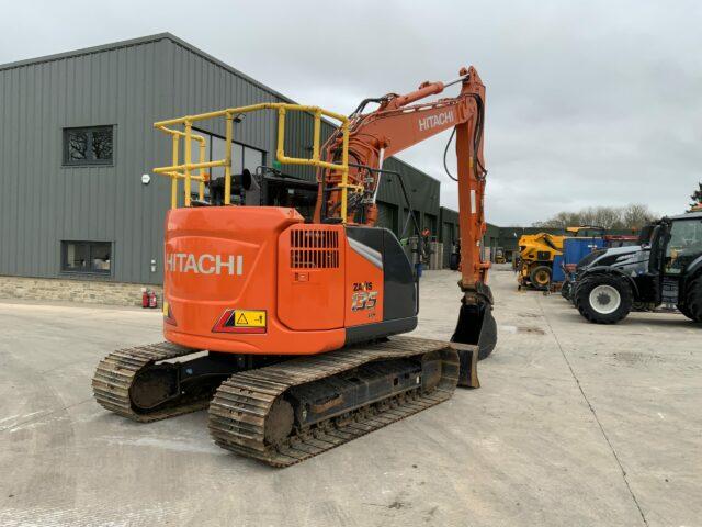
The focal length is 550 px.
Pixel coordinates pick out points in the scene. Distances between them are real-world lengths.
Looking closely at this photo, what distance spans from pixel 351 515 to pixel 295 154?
43.5 feet

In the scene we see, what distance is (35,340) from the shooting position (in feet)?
30.8

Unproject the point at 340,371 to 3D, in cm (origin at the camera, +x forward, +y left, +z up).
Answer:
(471, 9, -92)

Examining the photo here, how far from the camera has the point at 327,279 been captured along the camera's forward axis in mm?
4758

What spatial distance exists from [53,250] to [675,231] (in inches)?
630

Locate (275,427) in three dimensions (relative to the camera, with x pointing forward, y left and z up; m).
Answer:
(4.34, 0.59, -1.28)

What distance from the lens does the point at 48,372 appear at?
23.6 feet

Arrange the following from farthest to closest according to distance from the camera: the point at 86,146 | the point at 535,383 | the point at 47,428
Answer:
the point at 86,146 > the point at 535,383 > the point at 47,428

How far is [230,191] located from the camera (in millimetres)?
5402

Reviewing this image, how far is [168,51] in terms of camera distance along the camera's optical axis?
1408cm

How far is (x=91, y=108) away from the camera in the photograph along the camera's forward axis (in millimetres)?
15195

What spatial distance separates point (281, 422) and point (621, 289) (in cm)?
1068

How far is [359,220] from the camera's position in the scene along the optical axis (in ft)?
18.4

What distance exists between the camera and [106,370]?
17.4 ft

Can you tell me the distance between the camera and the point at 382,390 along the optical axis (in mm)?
5500

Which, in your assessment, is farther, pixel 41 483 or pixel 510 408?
pixel 510 408

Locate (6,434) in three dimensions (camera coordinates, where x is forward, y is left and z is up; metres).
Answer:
(4.93, 3.07, -1.52)

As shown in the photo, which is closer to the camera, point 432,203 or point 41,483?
point 41,483

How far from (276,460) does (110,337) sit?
6.67 metres

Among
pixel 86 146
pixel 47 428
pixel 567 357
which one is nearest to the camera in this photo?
pixel 47 428

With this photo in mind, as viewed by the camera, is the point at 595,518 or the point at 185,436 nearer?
the point at 595,518

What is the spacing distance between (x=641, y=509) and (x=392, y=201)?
91.7 feet

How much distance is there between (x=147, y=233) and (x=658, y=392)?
1208 centimetres
